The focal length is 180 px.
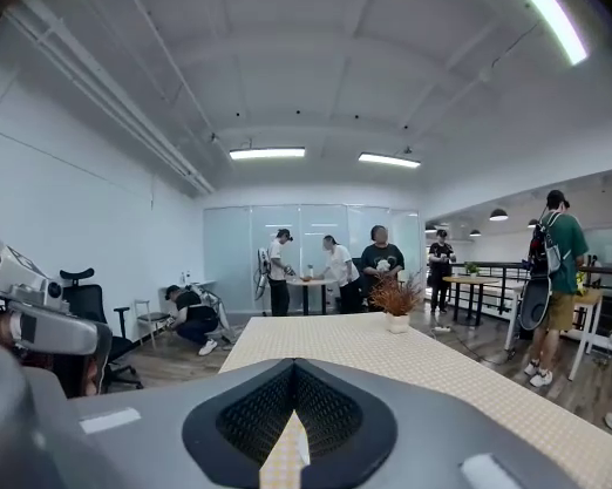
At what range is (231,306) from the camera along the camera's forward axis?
3333mm

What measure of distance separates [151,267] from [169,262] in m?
0.395

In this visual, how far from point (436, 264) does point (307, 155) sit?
135.70 inches

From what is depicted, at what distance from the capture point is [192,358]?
1482mm

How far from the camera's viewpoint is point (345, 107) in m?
2.668

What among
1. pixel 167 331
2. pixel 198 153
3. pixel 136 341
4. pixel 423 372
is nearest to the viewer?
pixel 423 372

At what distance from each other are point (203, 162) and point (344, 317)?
4010mm

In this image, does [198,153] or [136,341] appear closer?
[136,341]

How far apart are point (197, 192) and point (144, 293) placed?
246.3 centimetres

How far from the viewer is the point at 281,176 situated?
3772 mm

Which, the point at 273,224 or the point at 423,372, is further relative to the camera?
the point at 273,224

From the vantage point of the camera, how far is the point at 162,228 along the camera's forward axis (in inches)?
91.99

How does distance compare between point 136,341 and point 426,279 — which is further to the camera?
point 426,279

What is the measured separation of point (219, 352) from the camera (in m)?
1.684

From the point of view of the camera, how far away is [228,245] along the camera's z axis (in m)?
3.473

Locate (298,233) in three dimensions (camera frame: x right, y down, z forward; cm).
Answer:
(-15.7, -22.2, 368.8)

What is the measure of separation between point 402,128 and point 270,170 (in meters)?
2.860

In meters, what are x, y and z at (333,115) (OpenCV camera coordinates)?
(0.510, -2.326, 2.873)

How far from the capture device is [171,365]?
1.269 meters

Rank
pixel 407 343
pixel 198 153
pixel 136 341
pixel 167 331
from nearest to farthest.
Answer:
pixel 407 343
pixel 136 341
pixel 167 331
pixel 198 153

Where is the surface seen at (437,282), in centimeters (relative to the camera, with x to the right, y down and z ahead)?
(245.0, 63.0, 282.9)

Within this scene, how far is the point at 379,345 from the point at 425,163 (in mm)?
4998

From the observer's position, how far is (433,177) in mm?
3801
